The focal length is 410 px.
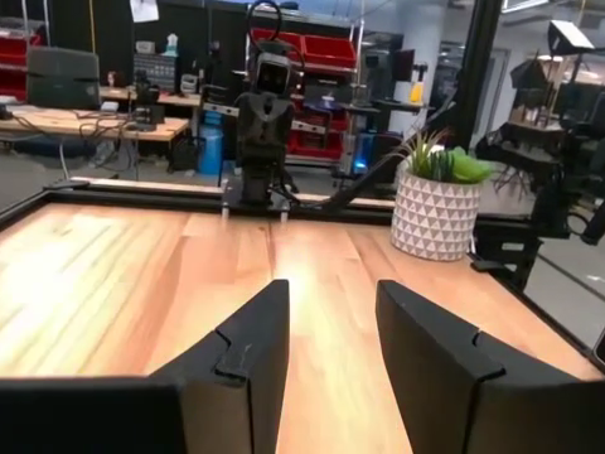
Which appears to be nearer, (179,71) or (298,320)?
(298,320)

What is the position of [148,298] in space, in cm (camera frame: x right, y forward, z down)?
(-17.3, 45.3, 8.0)

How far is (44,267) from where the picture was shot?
49.2 cm

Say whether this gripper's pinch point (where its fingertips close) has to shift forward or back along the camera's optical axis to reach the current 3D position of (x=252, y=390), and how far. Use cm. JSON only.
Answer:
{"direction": "back", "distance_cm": 4.7}

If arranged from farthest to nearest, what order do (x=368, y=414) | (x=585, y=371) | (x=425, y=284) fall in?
(x=425, y=284) > (x=585, y=371) > (x=368, y=414)

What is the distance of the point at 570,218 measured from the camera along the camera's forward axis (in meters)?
0.84

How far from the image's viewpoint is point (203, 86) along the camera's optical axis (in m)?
4.29

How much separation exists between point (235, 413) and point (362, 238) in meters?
0.66

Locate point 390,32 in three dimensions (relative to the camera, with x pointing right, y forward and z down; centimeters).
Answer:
(105.1, 490.6, -233.8)

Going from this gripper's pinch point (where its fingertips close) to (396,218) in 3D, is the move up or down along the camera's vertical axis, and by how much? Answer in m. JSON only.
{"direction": "up", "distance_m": 0.034}

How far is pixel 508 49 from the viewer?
5.45 metres

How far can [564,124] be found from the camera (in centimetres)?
81.5

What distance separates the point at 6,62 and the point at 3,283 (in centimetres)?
485.4

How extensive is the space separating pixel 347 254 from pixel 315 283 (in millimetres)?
122

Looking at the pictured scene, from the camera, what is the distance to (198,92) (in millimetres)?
4479

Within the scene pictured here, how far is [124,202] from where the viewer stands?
73.3 cm

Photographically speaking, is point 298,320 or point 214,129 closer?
point 298,320

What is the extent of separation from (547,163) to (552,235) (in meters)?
0.15

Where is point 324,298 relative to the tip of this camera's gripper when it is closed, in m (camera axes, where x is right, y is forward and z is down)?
(0.018, 0.387, 0.067)

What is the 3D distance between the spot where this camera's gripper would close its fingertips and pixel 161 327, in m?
0.34

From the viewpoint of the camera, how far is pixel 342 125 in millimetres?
4569

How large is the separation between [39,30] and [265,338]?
217.61 inches

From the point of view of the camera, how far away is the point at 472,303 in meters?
0.53

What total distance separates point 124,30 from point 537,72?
4896 mm

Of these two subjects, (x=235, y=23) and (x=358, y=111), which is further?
(x=235, y=23)

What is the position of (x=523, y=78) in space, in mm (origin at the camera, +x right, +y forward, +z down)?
(2726, 5032, -1825)

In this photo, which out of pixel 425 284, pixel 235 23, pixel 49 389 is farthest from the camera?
pixel 235 23
